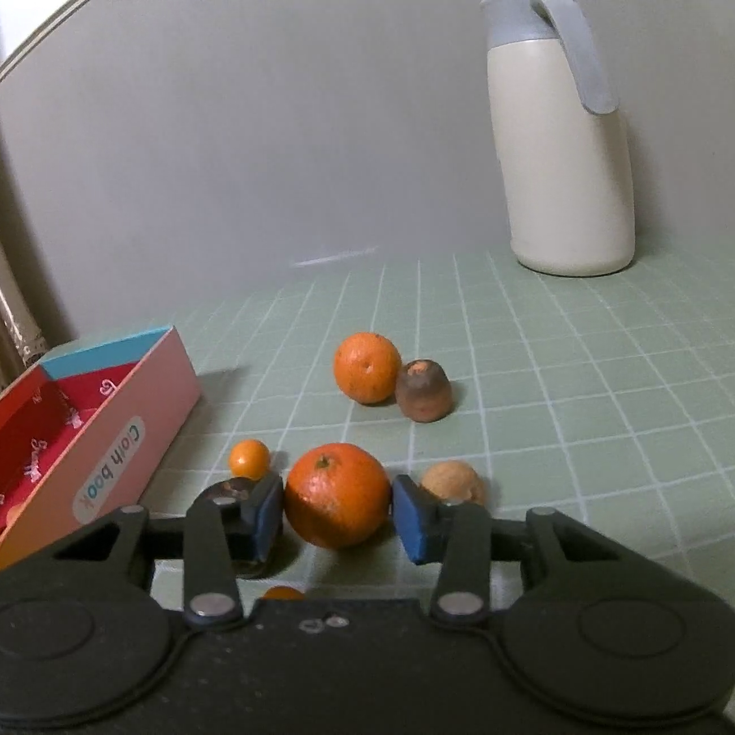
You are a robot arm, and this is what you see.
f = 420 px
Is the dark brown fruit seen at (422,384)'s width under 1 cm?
No.
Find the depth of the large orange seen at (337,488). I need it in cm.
Depth: 13.2 cm.
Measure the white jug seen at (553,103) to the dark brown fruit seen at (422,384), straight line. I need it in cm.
Close to 25.6 cm.
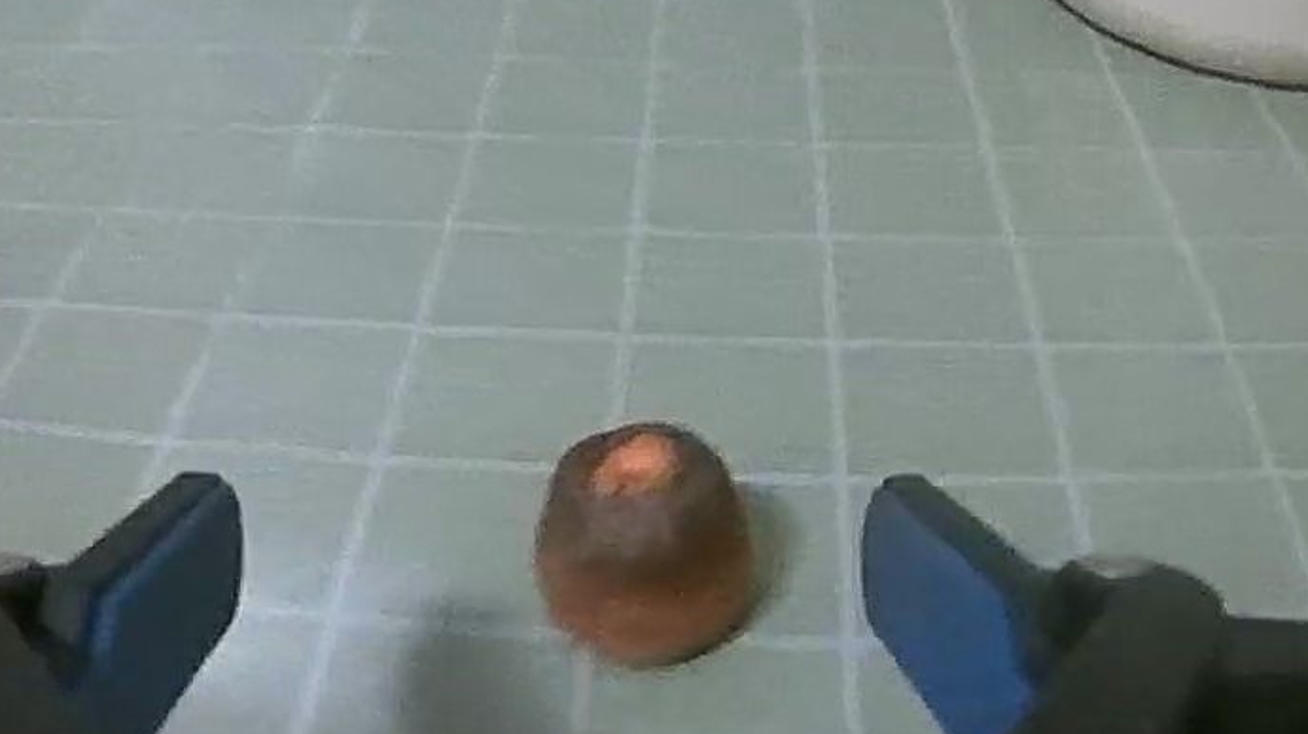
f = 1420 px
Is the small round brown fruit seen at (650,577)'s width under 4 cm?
Yes.
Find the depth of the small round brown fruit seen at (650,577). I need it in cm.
Depth: 18.1 cm.
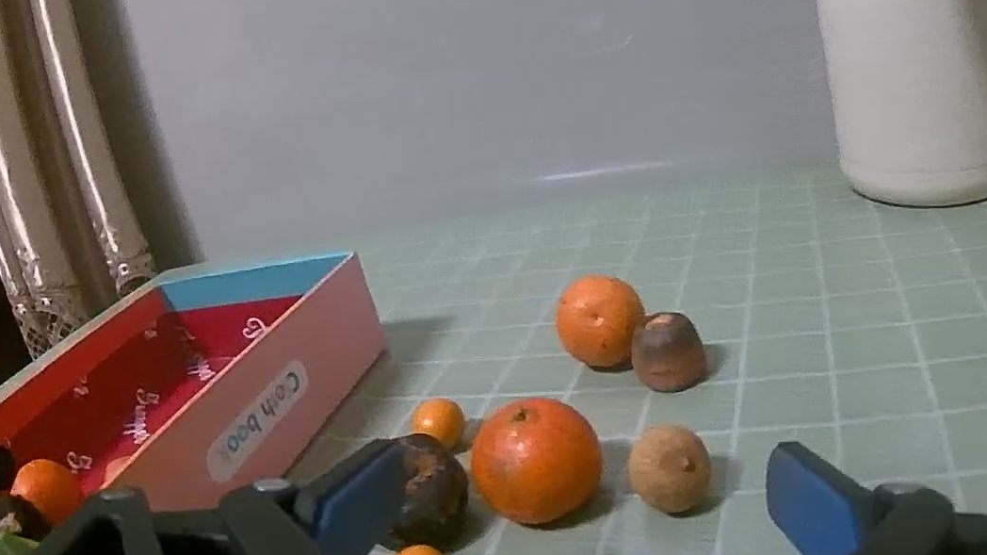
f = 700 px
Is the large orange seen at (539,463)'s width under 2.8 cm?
No.
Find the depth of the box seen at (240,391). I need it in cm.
Depth: 26.0 cm.
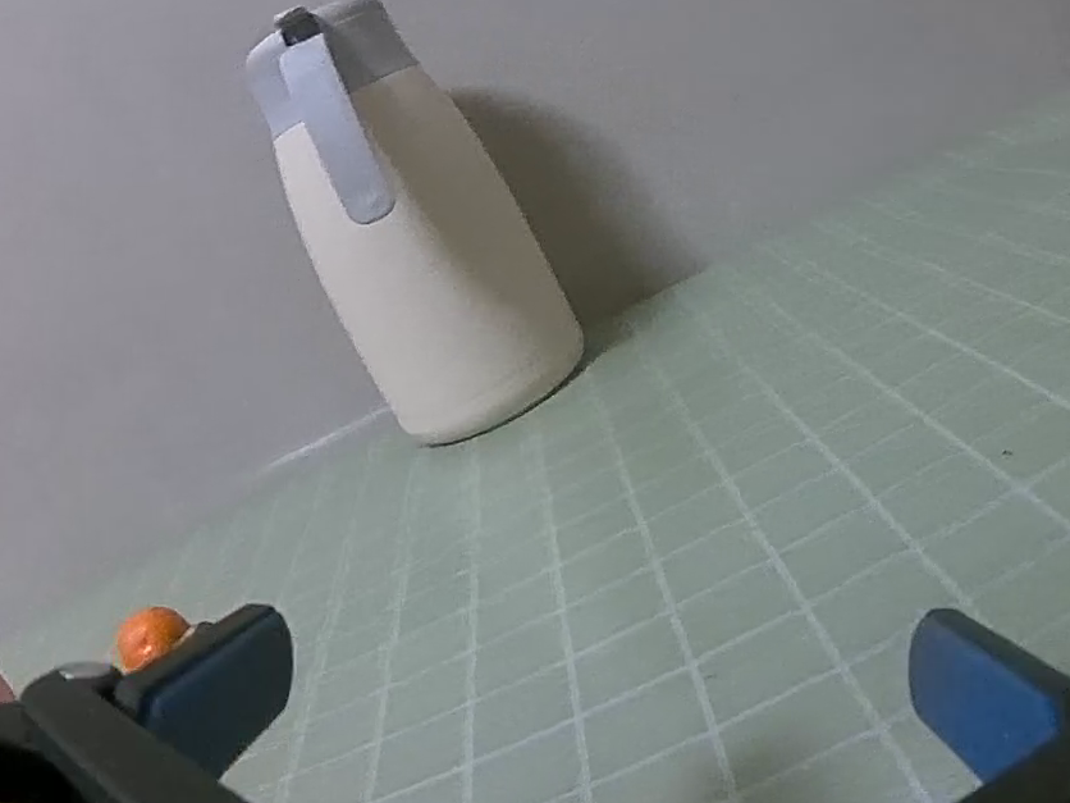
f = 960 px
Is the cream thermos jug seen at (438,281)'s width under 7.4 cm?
No.
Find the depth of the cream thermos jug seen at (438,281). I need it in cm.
Depth: 53.4 cm.
